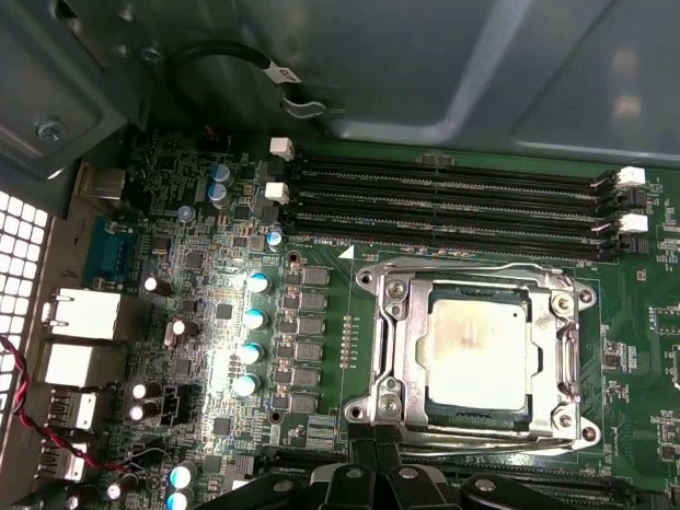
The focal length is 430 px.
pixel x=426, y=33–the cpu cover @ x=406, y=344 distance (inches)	4.4
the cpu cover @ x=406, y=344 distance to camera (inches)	6.8
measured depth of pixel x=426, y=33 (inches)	5.4
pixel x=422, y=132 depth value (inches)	7.7
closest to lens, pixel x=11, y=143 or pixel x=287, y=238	pixel x=11, y=143
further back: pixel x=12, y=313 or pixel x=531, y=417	pixel x=531, y=417
